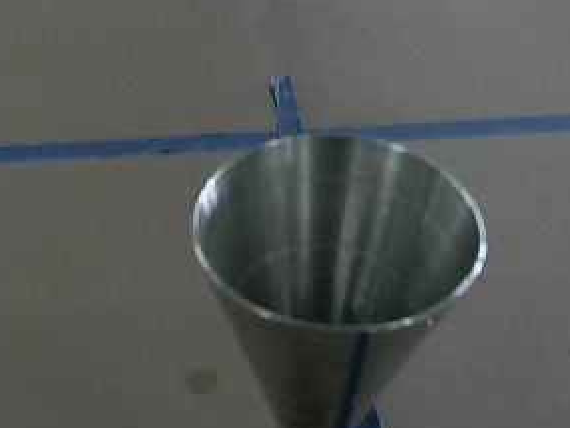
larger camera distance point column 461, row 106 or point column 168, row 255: point column 461, row 106
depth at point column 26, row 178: 13.1 in
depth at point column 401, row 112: 14.6 in
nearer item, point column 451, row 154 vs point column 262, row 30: point column 451, row 154
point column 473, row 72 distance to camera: 15.5 in
